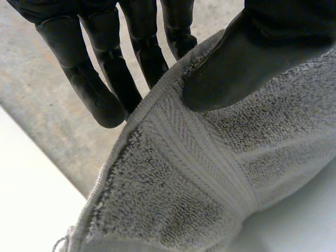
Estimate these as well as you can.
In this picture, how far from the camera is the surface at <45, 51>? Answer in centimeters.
Maybe 66.7 centimeters.
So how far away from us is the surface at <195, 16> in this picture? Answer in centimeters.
72.3 centimeters.
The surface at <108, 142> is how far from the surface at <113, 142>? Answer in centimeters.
approx 1.7 centimeters
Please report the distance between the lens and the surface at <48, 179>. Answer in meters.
It's about 0.701 meters away.
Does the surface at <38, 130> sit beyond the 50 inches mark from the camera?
no
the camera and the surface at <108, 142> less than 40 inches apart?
yes
